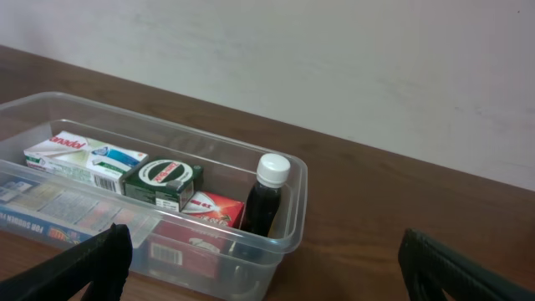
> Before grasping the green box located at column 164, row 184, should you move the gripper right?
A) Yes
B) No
B) No
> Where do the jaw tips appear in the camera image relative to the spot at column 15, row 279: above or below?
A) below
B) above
B) above
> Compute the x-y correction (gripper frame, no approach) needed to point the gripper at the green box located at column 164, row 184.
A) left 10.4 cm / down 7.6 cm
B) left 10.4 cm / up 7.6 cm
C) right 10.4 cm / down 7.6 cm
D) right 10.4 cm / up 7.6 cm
A) left 10.4 cm / down 7.6 cm
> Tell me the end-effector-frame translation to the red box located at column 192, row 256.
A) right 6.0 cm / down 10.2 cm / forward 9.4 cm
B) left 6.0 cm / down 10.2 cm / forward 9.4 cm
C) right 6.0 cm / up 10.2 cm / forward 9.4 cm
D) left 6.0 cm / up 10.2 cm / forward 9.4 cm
B) left 6.0 cm / down 10.2 cm / forward 9.4 cm
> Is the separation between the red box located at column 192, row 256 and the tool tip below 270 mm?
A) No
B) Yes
B) Yes
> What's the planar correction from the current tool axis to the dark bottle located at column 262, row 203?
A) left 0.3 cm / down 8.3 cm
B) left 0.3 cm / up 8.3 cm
A) left 0.3 cm / down 8.3 cm
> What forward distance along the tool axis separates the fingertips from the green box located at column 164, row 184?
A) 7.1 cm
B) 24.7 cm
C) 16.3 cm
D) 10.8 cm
C) 16.3 cm
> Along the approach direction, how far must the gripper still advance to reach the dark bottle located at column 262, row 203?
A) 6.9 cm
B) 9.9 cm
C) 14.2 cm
C) 14.2 cm
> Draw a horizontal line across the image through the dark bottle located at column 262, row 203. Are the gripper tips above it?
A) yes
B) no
B) no
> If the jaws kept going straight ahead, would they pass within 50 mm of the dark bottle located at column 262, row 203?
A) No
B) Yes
A) No
